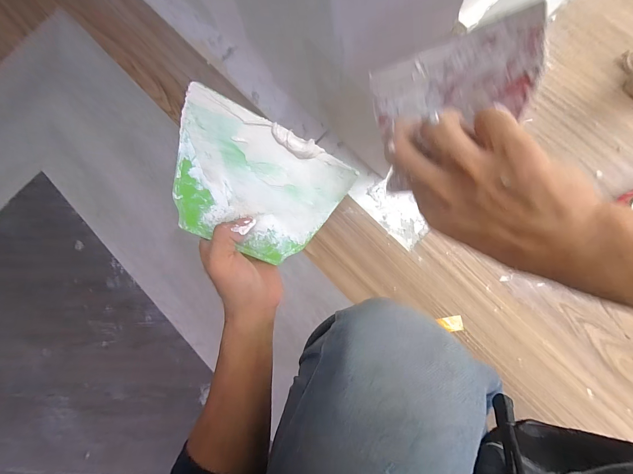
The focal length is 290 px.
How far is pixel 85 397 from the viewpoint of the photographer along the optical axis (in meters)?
0.64

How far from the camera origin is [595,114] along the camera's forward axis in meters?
0.58

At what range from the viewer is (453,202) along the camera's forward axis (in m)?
0.19

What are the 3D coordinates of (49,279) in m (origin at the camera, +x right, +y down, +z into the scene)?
(-0.613, 0.097, 0.677)

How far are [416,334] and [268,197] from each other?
18.6 centimetres

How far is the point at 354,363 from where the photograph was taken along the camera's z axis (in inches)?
7.37

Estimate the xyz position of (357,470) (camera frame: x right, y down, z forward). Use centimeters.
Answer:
(2.4, 13.7, 17.3)

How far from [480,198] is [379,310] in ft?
0.34

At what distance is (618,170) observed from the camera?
56.5 cm

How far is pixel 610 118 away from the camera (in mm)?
574

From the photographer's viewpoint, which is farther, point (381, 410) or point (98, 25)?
point (98, 25)

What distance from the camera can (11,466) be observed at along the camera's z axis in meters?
0.64

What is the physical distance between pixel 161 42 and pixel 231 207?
650 millimetres

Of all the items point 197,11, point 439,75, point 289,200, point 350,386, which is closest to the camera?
point 350,386

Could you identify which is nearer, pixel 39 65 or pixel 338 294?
pixel 338 294

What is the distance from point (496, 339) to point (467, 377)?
1.555ft

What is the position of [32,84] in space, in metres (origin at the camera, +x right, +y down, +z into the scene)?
(-0.690, -0.370, 0.717)

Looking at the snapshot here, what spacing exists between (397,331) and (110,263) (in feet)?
2.26

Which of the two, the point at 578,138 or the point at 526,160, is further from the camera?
the point at 578,138

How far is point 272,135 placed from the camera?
0.28 metres

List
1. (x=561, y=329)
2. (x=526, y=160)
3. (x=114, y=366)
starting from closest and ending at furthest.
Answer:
(x=526, y=160)
(x=561, y=329)
(x=114, y=366)

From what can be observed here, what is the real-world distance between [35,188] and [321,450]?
33.85 inches

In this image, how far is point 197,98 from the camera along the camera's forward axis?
0.847 feet
